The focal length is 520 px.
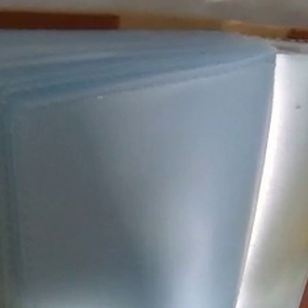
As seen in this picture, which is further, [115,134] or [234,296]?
[234,296]

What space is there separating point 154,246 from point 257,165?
3.1 centimetres

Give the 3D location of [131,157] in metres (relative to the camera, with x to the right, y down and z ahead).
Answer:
(-0.004, 0.001, 0.085)

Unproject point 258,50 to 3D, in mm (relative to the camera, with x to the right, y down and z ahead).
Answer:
(20, -20, 101)

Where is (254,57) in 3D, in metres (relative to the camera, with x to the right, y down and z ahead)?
(0.019, -0.018, 0.098)

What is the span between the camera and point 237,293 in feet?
0.428

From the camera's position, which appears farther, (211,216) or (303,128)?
(303,128)

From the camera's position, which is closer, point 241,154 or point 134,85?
point 134,85

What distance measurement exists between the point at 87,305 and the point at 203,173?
32 millimetres

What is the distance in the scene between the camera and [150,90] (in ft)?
0.272

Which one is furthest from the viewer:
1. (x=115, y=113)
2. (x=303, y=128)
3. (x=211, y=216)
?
(x=303, y=128)

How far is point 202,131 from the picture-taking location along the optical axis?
9.3 cm

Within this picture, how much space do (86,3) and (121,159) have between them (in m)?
0.028

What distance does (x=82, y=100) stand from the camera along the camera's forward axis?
0.250 ft

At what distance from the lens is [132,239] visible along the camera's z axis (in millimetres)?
92

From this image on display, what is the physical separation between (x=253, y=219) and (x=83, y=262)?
50mm

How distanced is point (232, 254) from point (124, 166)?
1.74 inches

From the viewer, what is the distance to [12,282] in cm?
8.1

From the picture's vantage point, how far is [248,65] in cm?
9.7

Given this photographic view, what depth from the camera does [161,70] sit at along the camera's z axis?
0.085 meters

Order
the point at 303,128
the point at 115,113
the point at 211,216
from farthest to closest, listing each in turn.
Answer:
1. the point at 303,128
2. the point at 211,216
3. the point at 115,113

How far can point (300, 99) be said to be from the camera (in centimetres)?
12.1
